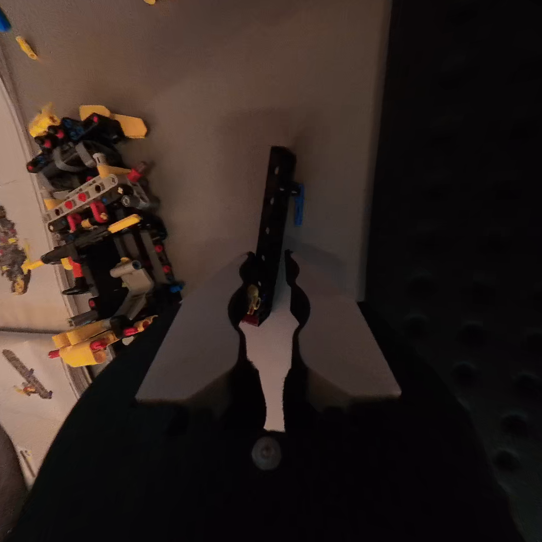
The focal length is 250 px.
Q: When you look at this photo, can you tell me which of the two, the spot at pixel (493, 513) or the spot at pixel (118, 146), is positioned farther away from the camera that took it?
a: the spot at pixel (493, 513) b: the spot at pixel (118, 146)
A: b
Q: Of the two, the spot at pixel (83, 228) and the spot at pixel (429, 33), which is closest to the camera?
a: the spot at pixel (429, 33) b: the spot at pixel (83, 228)
A: a
Q: How far does the camera sit from the spot at pixel (147, 520)?
a: 2.0 cm b: 0.9 cm c: 4.1 cm d: 8.4 cm
A: c
Q: How far from the spot at pixel (493, 513) is the spot at pixel (429, 33)?
a: 15.5 cm b: 7.6 cm
A: a
Q: distance from camera to the spot at pixel (475, 153)?
a: 15.2 cm b: 10.6 cm c: 7.3 cm
A: b
